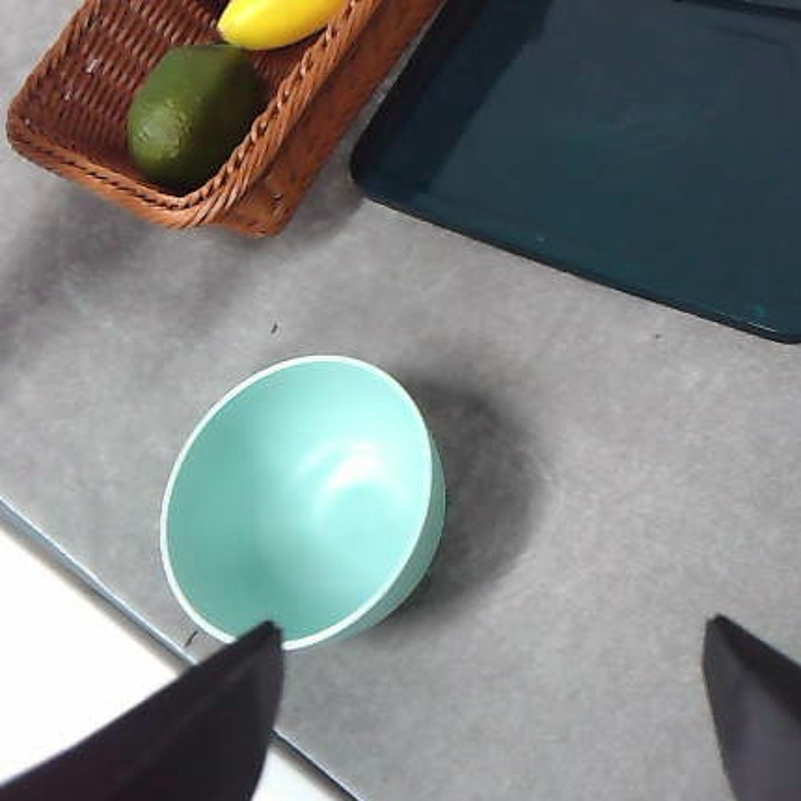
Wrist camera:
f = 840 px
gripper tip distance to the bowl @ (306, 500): 10.8 inches
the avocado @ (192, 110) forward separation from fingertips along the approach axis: 14.6 inches
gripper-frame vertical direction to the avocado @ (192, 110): up
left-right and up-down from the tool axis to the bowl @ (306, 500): 3.3 inches left, 3.6 inches down
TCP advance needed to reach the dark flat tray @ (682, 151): 11.9 inches
